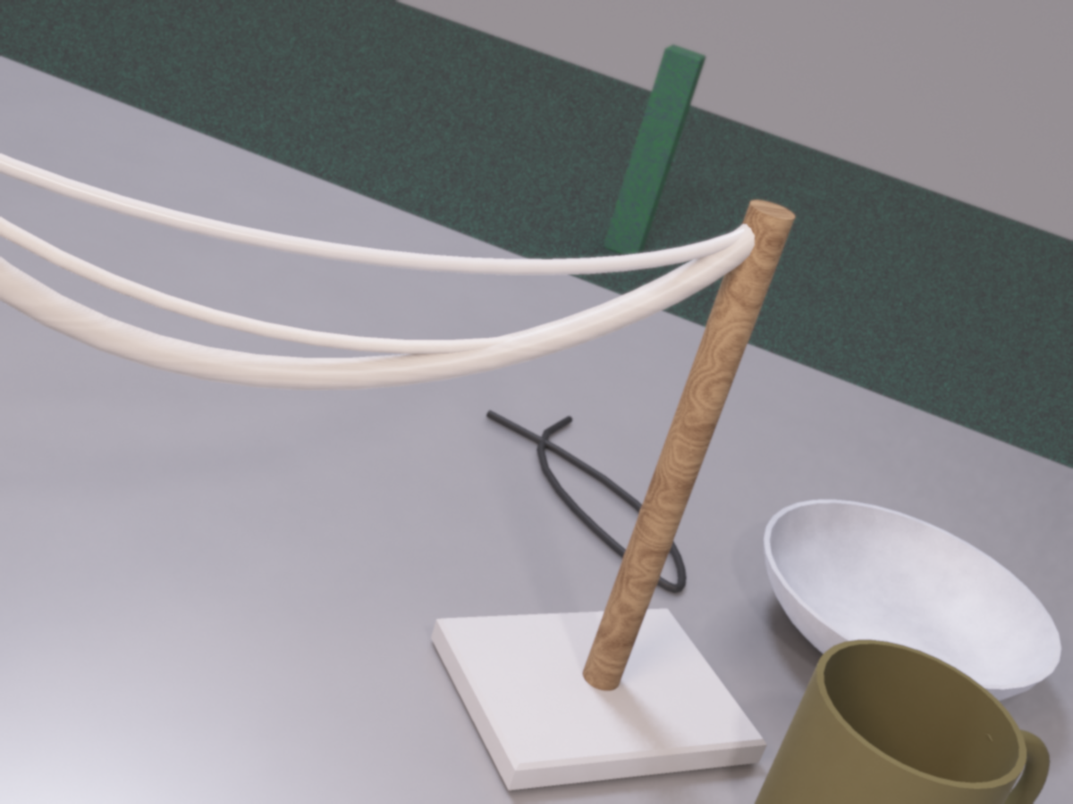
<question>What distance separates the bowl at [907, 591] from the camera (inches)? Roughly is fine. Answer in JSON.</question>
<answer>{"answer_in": 31}</answer>
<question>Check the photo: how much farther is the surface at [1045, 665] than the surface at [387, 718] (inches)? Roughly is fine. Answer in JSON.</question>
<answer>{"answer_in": 4}</answer>
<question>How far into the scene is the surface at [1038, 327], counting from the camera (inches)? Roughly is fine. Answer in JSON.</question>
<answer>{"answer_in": 155}</answer>
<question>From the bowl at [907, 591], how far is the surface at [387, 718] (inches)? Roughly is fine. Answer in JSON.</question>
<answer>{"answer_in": 14}</answer>
